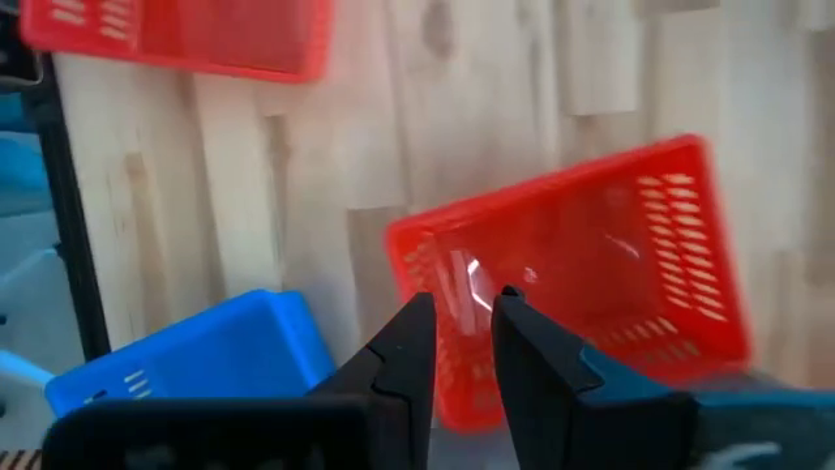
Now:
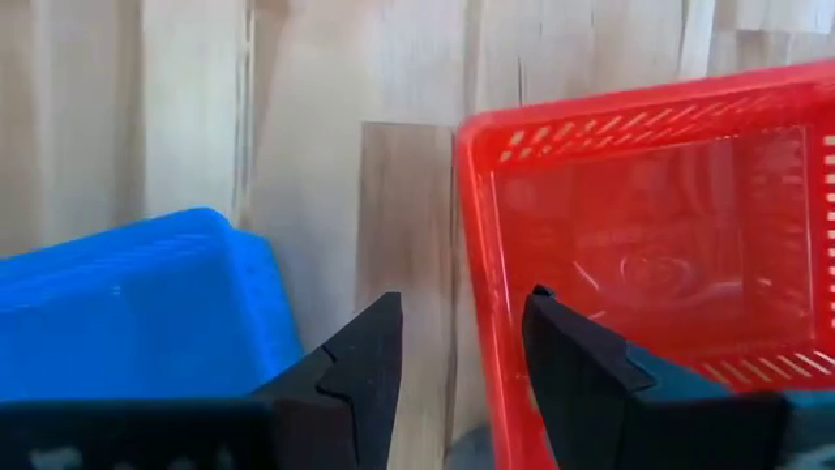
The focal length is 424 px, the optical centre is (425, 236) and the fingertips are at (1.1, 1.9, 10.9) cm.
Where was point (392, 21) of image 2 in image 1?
[353, 146]
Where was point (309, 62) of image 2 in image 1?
[308, 177]
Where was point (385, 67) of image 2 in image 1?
[354, 174]
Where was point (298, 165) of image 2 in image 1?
[311, 243]
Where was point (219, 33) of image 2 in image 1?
[252, 169]
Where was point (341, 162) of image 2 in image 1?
[337, 237]
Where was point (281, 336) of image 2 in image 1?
[313, 355]
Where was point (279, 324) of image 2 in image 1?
[312, 348]
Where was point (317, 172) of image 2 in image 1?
[323, 246]
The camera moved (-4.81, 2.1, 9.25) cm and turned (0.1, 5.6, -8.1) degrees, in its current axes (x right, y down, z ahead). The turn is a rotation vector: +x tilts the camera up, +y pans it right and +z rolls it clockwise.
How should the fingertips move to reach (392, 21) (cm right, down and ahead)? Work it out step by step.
Same point in image 1: (353, 146)
Lens distortion: small
Without the rotation = (353, 146) rotated by (-0.1, -5.6, 8.1) degrees = (323, 133)
Parallax in y = 133 - 21 = 112 px
Pixels from centre = 133 - 236 = -103 px
Depth = (focal length * move down - pixels from centre * move ahead) / parallax = (424 * 2.1 - (-103) * 9.25) / 112 = (890.4 - (-952.75)) / 112 = 1843.15 / 112 = 16.5 cm
Right of the camera = (x - centre x) * depth / focal length = (392 - 425) * 16.5 / 424 = -1.3 cm
Down from the camera = (y - centre y) * depth / focal length = (21 - 236) * 16.5 / 424 = -8.4 cm
From the fingertips = (right, down, depth) - fingertips = (-1.3, -8.4, 16.5) - (1.1, 1.9, 10.9) = (-2.4, -10.3, 5.6) cm
Between the fingers? no
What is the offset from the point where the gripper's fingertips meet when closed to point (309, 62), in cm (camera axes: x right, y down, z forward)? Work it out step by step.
Same point in image 1: (308, 177)
Lens distortion: small
Without the rotation = (308, 177) rotated by (-0.1, -5.6, 8.1) degrees = (272, 157)
Parallax in y = 157 - 62 = 95 px
Pixels from centre = 157 - 236 = -79 px
Depth = (focal length * move down - pixels from centre * move ahead) / parallax = (424 * 2.1 - (-79) * 9.25) / 95 = (890.4 - (-730.75)) / 95 = 1621.15 / 95 = 17.1 cm
Right of the camera = (x - centre x) * depth / focal length = (309 - 425) * 17.1 / 424 = -4.7 cm
Down from the camera = (y - centre y) * depth / focal length = (62 - 236) * 17.1 / 424 = -7.0 cm
From the fingertips = (right, down, depth) - fingertips = (-4.7, -7.0, 17.1) - (1.1, 1.9, 10.9) = (-5.8, -8.9, 6.2) cm
Between the fingers? no
